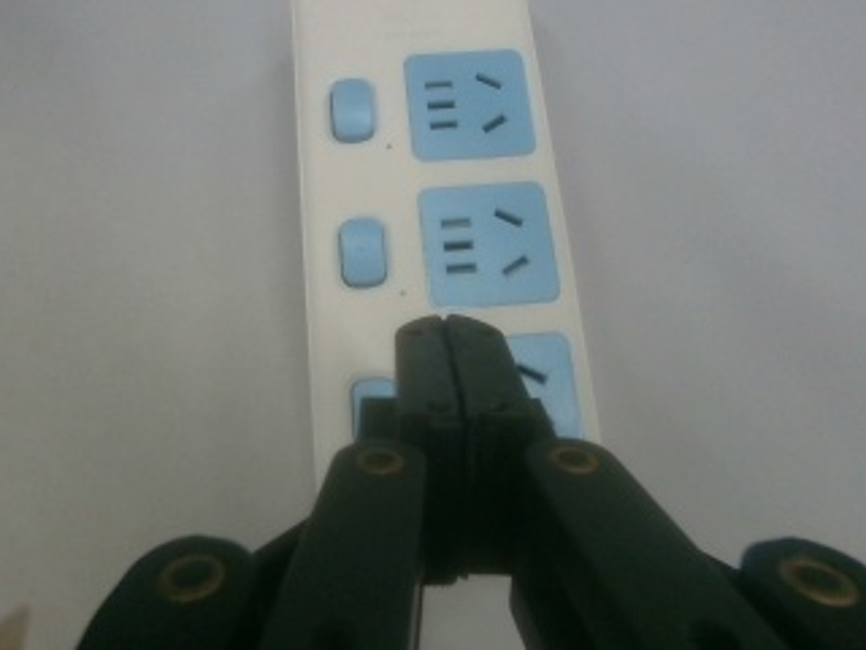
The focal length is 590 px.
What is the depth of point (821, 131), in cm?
19.7
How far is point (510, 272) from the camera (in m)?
0.153
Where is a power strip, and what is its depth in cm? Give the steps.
Pixel: (428, 188)
Opposite edges: (304, 238), (561, 205)
Apparent size = √((561 - 304)² + (238 - 205)²) = 259 px
Actual size ≈ 7.0 cm
Depth = focal length · actual size / apparent size = 590 · 7.0 / 259 = 15.9 cm
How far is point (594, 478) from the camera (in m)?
0.070
